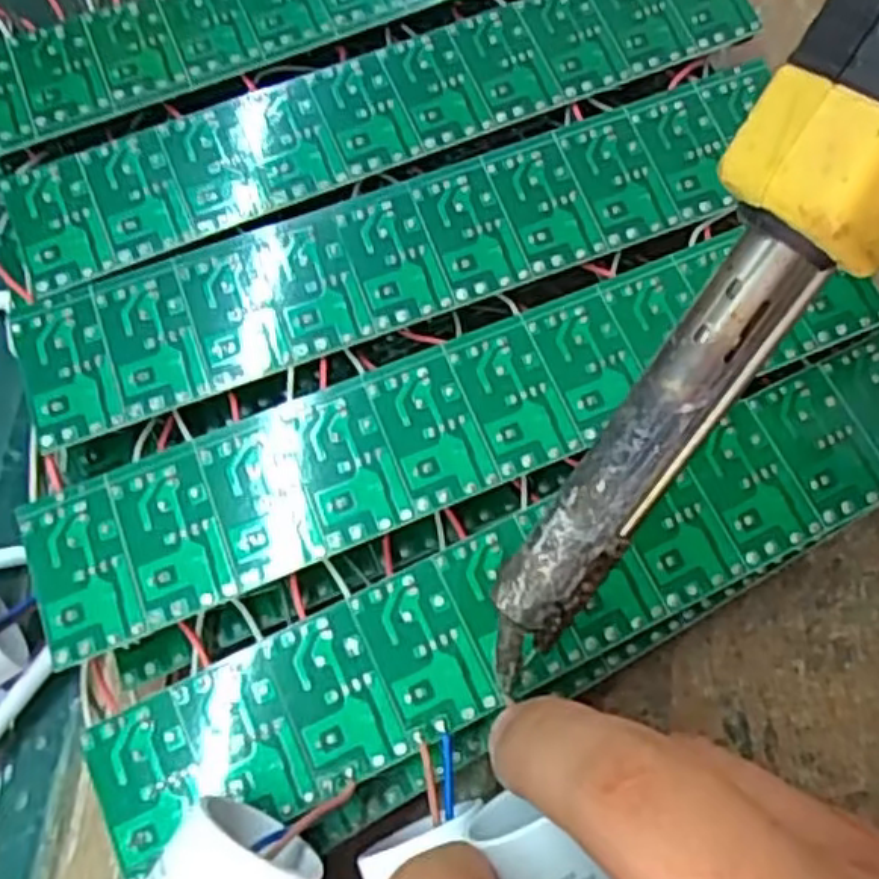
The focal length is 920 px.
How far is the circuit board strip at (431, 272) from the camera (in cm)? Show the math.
Edges: (24, 382), (724, 147)
True span ≈ 18.4 cm
Span in pixels = √((724 - 24)² + (382 - 147)²) = 738 px
Distance = focal length · true span / span in pixels = 920 · 18.4 / 738 = 22.9 cm
